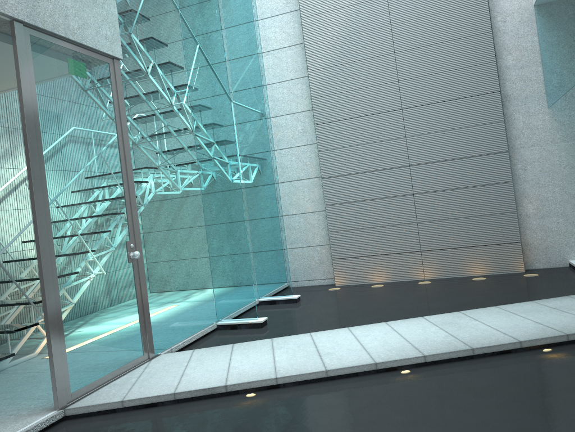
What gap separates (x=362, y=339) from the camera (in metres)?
3.16

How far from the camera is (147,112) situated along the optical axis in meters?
3.68

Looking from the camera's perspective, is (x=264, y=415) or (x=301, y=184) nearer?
(x=264, y=415)

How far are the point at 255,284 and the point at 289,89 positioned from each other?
7.88 feet

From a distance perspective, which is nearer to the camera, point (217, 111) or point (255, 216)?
point (217, 111)

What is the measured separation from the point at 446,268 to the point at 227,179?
262 cm

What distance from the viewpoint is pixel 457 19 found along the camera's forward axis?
522 centimetres

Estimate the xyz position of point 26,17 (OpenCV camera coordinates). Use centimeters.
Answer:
(-140, -97, 266)

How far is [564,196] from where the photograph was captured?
5092 millimetres

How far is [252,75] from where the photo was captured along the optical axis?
5135mm

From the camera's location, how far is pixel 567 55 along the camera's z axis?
13.3 ft

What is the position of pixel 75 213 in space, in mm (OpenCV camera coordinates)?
(-1219, 85, 2863)

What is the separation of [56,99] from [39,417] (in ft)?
5.56

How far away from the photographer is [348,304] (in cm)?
461

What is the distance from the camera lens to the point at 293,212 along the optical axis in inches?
237

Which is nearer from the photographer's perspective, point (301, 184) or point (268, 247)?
point (268, 247)

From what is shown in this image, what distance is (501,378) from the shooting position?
2.40 m

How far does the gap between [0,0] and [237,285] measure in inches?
103

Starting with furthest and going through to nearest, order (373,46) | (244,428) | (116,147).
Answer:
(373,46), (116,147), (244,428)

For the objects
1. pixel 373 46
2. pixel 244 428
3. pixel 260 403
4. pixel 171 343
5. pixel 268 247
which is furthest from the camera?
pixel 373 46

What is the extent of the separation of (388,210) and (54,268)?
12.1ft

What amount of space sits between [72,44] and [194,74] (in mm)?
1386

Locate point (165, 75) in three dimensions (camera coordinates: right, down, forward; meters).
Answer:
(-0.98, -0.99, 3.98)
